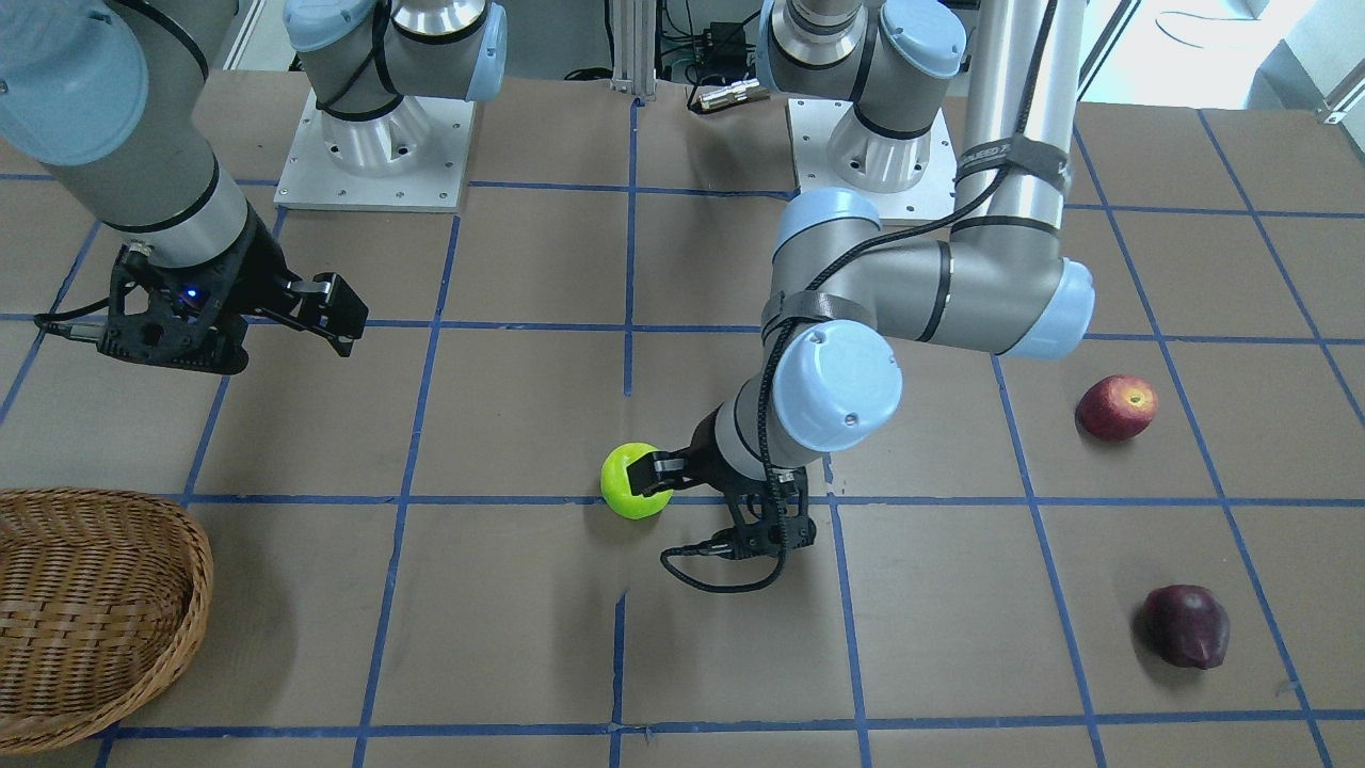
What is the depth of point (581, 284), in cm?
100.1
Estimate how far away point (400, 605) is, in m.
0.78
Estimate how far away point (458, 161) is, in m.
1.09
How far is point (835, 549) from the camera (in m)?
0.83
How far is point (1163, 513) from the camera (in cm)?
87.5
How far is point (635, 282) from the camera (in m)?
1.01
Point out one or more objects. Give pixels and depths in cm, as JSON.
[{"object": "rear aluminium frame post", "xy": [633, 73], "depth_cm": 116.1}]
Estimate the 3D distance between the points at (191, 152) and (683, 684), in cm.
61.5
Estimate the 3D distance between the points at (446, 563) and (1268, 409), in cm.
103.0
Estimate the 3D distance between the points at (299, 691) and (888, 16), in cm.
101.4
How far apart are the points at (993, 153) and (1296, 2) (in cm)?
279.9
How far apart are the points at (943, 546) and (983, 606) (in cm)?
7.4
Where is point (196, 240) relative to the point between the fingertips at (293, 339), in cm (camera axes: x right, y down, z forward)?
4.0, -4.8, -18.8
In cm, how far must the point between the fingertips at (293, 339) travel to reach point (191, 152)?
24.6
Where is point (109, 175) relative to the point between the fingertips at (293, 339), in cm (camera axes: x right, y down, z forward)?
3.5, -7.0, -25.1
